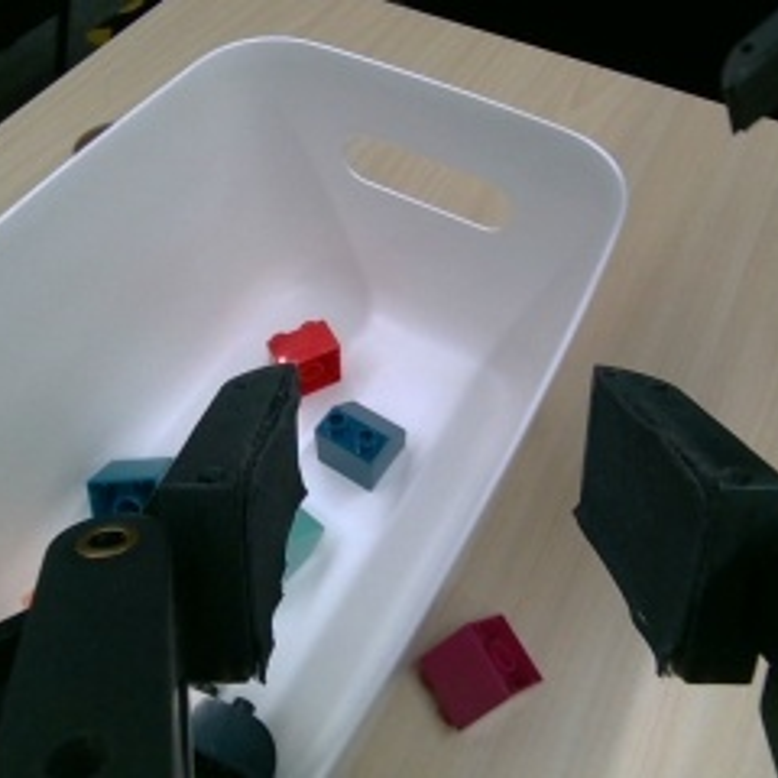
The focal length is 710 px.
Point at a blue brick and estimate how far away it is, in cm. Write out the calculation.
Position in the image: (358, 439)
Edge pixels: (324, 421), (390, 463)
Apparent size = √((390 - 324)² + (463 - 421)²) = 78 px
Real size ≈ 3.5 cm
Distance from the camera = focal length × real size / apparent size = 710 × 3.5 / 78 = 31.9 cm
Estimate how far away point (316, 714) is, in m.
0.284
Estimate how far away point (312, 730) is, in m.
0.280
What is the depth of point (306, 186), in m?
0.344
